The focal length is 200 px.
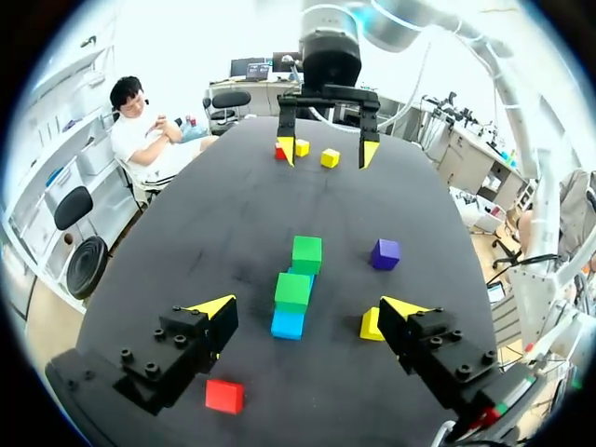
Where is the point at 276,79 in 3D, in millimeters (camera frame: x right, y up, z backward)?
(-398, 1901, -1969)

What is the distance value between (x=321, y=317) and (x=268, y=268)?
0.09m

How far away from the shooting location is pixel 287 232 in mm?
298

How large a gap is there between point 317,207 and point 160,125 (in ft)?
3.64

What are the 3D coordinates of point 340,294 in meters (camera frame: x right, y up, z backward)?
(0.042, -0.085, -0.237)

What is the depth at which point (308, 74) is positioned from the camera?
189 mm

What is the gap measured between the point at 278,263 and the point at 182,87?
102.19 inches

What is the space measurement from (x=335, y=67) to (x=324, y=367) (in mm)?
341

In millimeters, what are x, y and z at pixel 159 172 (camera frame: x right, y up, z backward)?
(-892, 334, -907)

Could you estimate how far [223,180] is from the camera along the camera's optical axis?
37.6 centimetres

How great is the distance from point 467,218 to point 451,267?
173.5 cm

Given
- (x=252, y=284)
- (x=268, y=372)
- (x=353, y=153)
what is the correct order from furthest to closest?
(x=353, y=153)
(x=252, y=284)
(x=268, y=372)

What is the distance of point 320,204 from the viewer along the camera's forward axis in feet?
1.14

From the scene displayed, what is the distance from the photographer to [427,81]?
181.0cm

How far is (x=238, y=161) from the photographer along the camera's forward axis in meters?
0.43

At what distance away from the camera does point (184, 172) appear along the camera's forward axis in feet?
1.28

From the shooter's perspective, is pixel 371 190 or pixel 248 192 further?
pixel 371 190

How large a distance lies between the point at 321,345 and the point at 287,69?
3106 millimetres

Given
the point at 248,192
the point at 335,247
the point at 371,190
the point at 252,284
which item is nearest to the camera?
the point at 252,284

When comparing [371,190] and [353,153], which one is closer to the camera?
[371,190]

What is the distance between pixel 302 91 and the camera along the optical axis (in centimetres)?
22.7

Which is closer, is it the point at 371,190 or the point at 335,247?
the point at 335,247

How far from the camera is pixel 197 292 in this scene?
0.711ft
